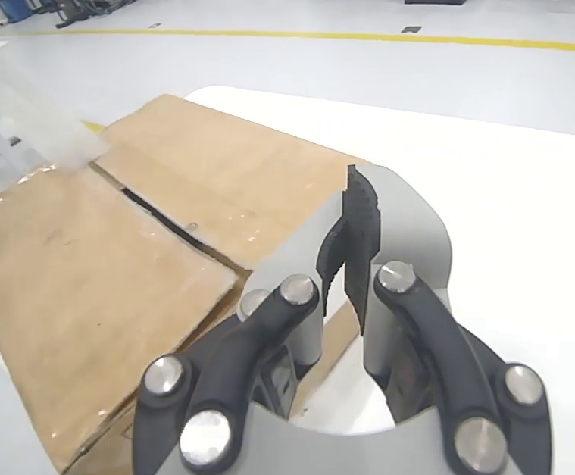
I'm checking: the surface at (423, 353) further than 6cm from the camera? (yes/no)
Yes
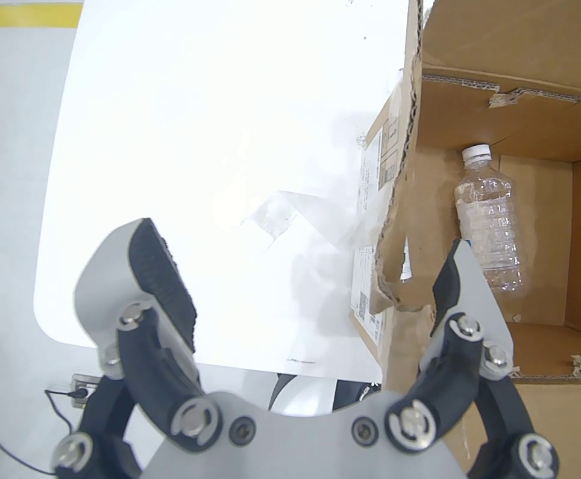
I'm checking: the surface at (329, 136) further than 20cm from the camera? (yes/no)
Yes
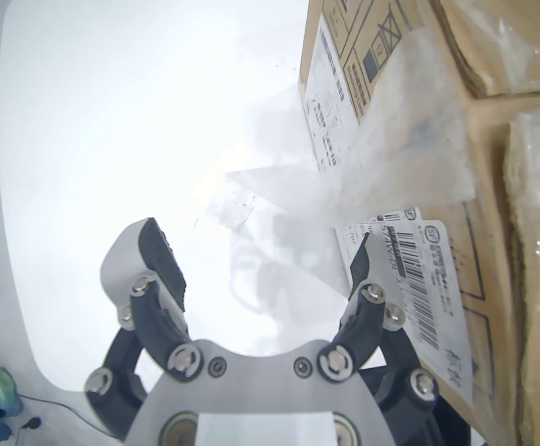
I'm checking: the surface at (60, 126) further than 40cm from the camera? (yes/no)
No
